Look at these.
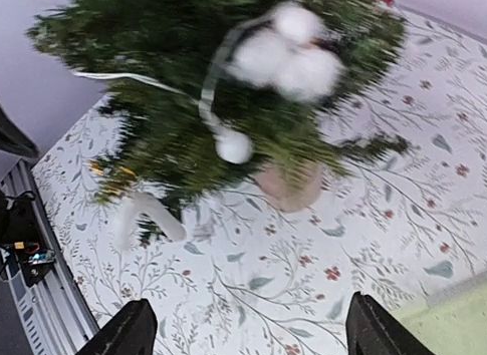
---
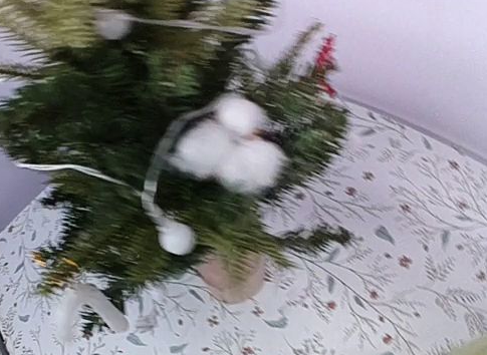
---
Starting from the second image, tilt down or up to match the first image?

Down.

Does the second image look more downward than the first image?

No.

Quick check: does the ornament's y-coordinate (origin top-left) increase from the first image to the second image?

Yes.

